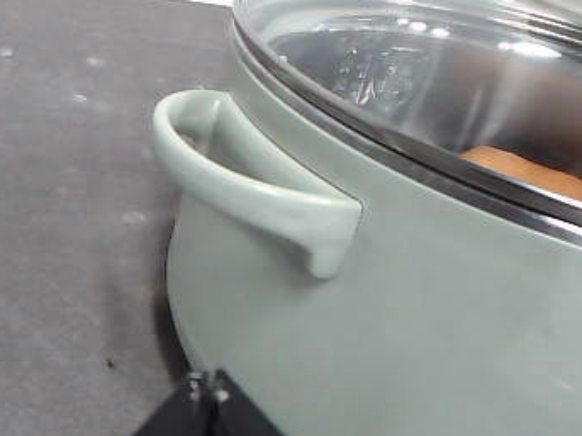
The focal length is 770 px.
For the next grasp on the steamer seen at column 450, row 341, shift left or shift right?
Right for the steamer seen at column 450, row 341.
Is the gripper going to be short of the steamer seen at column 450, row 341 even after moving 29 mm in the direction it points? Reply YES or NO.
YES.
